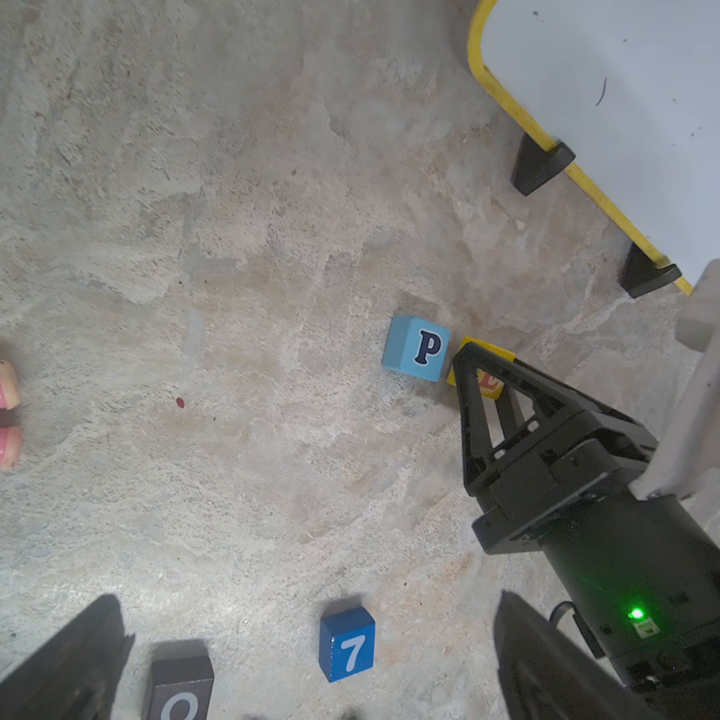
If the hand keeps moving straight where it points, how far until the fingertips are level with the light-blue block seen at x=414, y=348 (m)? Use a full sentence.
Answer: The gripper's remaining advance to be level with the light-blue block seen at x=414, y=348 is 0.135 meters.
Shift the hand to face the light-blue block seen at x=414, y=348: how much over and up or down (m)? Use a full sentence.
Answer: Aiming the tool tip at the light-blue block seen at x=414, y=348 without moving forward requires 0.054 meters right and 0.005 meters up.
